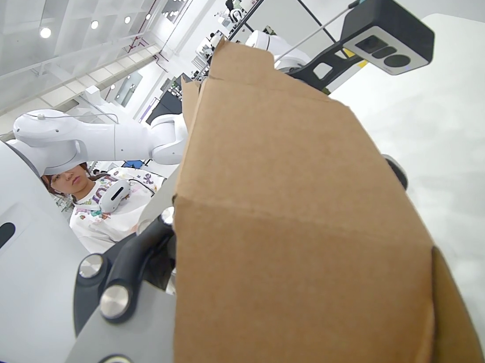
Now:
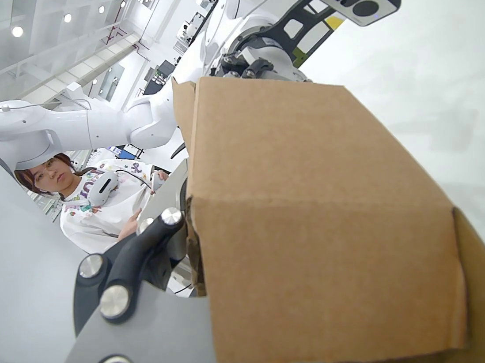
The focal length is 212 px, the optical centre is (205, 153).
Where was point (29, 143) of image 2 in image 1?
[59, 150]
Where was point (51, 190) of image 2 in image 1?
[65, 192]
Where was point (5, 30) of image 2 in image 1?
[34, 30]
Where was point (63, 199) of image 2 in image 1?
[75, 201]
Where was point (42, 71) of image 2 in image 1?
[64, 72]
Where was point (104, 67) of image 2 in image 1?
[123, 74]
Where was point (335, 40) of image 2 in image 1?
[361, 79]
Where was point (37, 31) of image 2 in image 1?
[64, 34]
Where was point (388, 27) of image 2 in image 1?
[417, 75]
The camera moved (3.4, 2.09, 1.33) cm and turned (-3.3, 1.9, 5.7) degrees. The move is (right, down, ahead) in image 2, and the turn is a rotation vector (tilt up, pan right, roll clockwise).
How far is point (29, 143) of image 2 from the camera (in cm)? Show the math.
In image 1: (59, 150)
Lens distortion: too large to triangulate
Depth by eye ≈ 42.0 cm
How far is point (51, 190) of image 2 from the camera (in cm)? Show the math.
In image 1: (65, 192)
Lens distortion: small
Corrected for the turn = (65, 192) rotated by (3.3, -1.9, -5.7) degrees = (60, 194)
Parallax in x = 60 - 51 = 9 px, too small to triangulate
Depth by eye ≈ 84.0 cm
